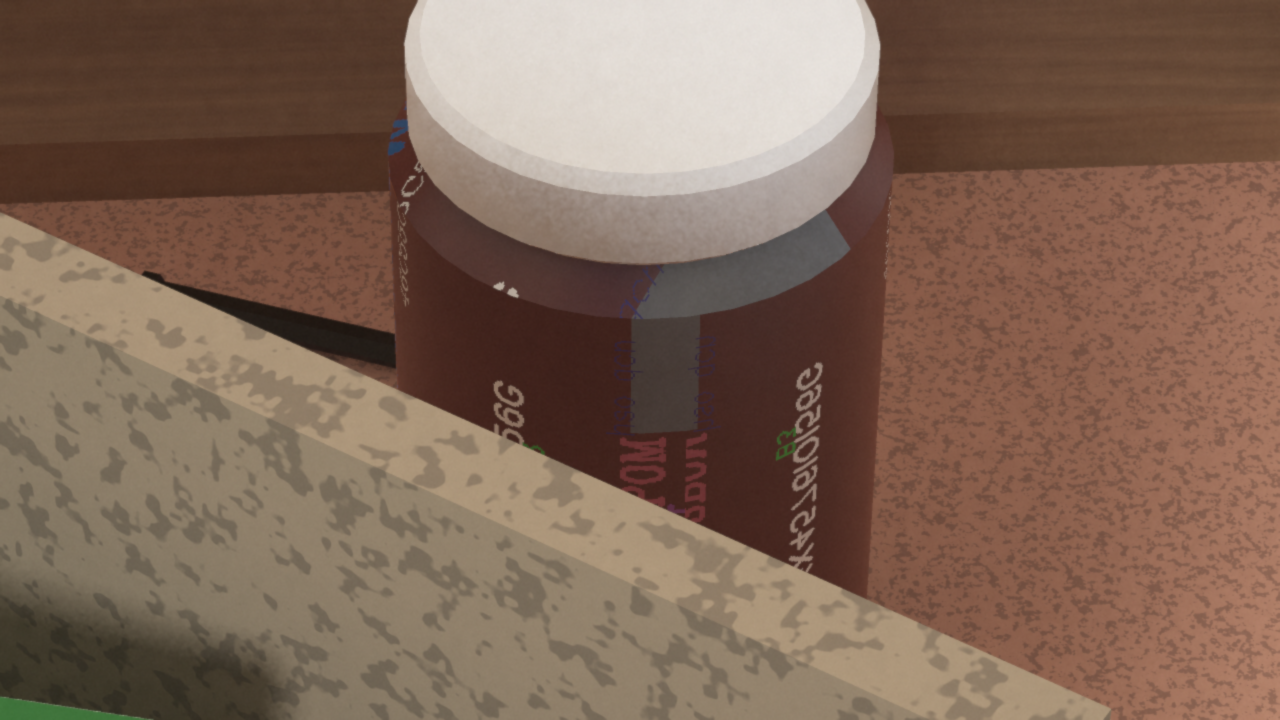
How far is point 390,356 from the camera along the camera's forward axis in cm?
68.6

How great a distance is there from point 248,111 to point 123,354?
35.8 cm

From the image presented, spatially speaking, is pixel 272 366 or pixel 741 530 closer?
pixel 272 366

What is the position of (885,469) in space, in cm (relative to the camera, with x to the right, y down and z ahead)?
(3.8, 1.7, 67.2)

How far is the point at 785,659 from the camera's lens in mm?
336

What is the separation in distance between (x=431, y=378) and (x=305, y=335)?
110 millimetres

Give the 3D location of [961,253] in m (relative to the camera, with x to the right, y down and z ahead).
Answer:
(0.052, -0.017, 0.710)

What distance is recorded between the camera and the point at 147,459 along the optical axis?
36.8 centimetres

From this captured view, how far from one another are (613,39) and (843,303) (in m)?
0.05

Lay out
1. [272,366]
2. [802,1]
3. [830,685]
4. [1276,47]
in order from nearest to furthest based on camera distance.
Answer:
[830,685] < [272,366] < [802,1] < [1276,47]

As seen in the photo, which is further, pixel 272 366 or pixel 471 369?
pixel 471 369

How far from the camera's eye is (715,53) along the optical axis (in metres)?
0.56

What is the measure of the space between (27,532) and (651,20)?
20.1cm

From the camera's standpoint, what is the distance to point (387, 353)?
2.250ft

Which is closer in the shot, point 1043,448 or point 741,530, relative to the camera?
point 741,530

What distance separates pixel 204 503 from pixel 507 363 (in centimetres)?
20.0

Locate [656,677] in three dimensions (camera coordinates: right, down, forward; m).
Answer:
(0.001, 0.025, 0.347)

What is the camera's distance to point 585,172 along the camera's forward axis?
21.48 inches

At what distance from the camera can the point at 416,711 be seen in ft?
1.21

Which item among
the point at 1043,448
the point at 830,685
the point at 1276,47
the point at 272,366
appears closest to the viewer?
the point at 830,685

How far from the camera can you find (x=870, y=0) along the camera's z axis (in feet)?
2.43

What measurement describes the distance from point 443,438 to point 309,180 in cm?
36.8

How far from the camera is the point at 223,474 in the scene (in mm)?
363
